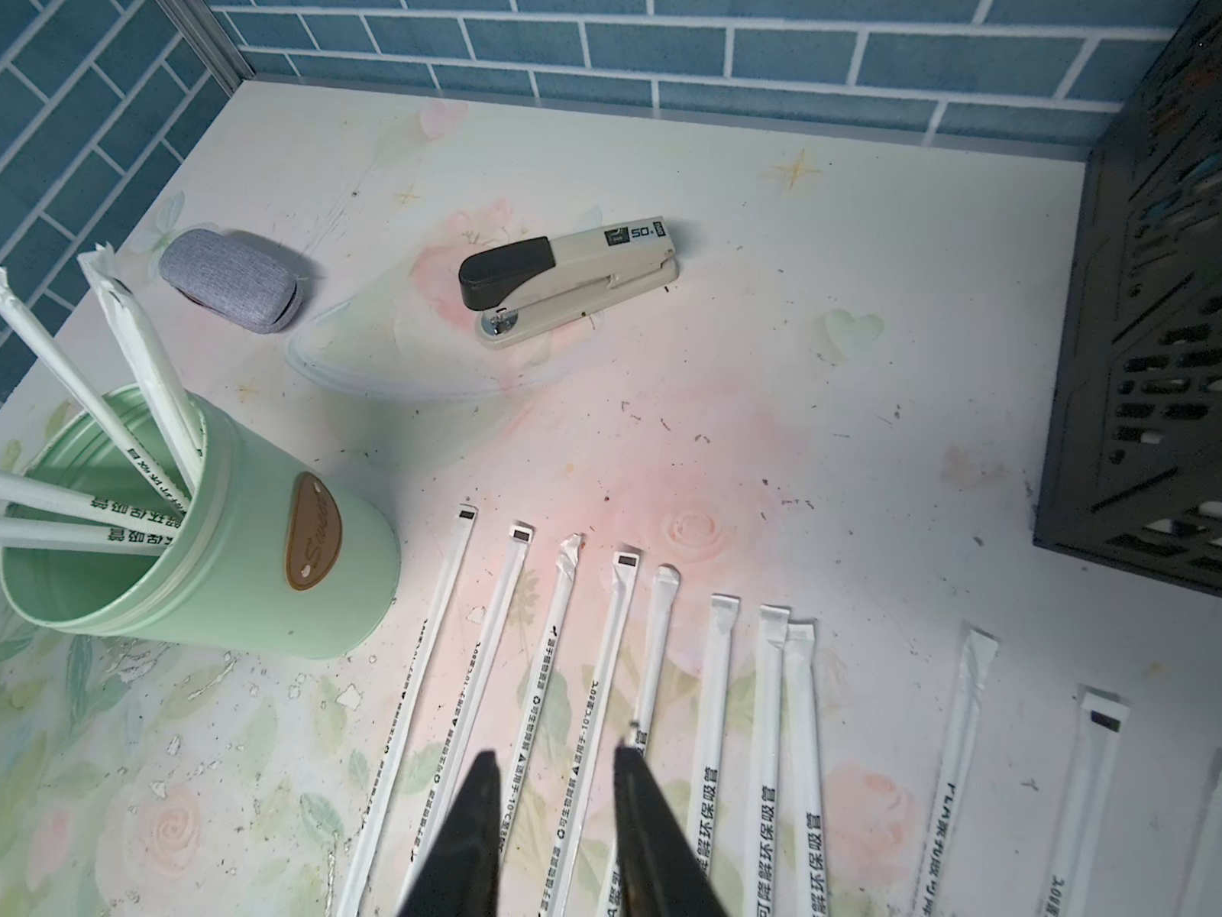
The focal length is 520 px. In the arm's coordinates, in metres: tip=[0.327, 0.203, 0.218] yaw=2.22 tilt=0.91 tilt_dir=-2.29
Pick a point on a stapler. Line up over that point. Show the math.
Stapler: at (533, 284)
Where the gripper would land: (641, 739)
Error right in the image ≈ -0.051 m
Error up in the image ≈ 0.262 m
Image right, in the arm's axes = (cos(yaw), sin(yaw)) = (cos(2.22), sin(2.22)) = (-0.605, 0.797)
Image up, in the arm's axes = (-sin(yaw), cos(yaw)) = (-0.797, -0.605)
Move = error right × image right + error up × image up = -0.051 × (-0.605, 0.797) + 0.262 × (-0.797, -0.605) = (-0.178, -0.199) m
Target = tip + move = (0.327, 0.203) + (-0.178, -0.199) = (0.149, 0.004) m
Distance to move = √((-0.178)² + (-0.199)²) = 0.267 m
Lined up already (within 0.02 m)? 0.267 ≥ 0.02, so no
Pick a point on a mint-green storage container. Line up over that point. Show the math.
Mint-green storage container: at (273, 575)
Where the gripper would land: (641, 739)
Error right in the image ≈ -0.161 m
Error up in the image ≈ 0.067 m
Image right, in the arm's axes = (cos(yaw), sin(yaw)) = (cos(2.22), sin(2.22)) = (-0.605, 0.797)
Image up, in the arm's axes = (-sin(yaw), cos(yaw)) = (-0.797, -0.605)
Move = error right × image right + error up × image up = -0.161 × (-0.605, 0.797) + 0.067 × (-0.797, -0.605) = (0.044, -0.169) m
Target = tip + move = (0.327, 0.203) + (0.044, -0.169) = (0.371, 0.034) m
Distance to move = √(0.044² + (-0.169)²) = 0.175 m
Lined up already (within 0.02 m)? 0.175 ≥ 0.02, so no
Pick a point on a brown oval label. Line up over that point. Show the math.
Brown oval label: at (315, 533)
Where the gripper would land: (641, 739)
Error right in the image ≈ -0.154 m
Error up in the image ≈ 0.091 m
Image right, in the arm's axes = (cos(yaw), sin(yaw)) = (cos(2.22), sin(2.22)) = (-0.605, 0.797)
Image up, in the arm's axes = (-sin(yaw), cos(yaw)) = (-0.797, -0.605)
Move = error right × image right + error up × image up = -0.154 × (-0.605, 0.797) + 0.091 × (-0.797, -0.605) = (0.021, -0.178) m
Target = tip + move = (0.327, 0.203) + (0.021, -0.178) = (0.348, 0.025) m
Distance to move = √(0.021² + (-0.178)²) = 0.179 m
Lined up already (within 0.02 m)? 0.179 ≥ 0.02, so no
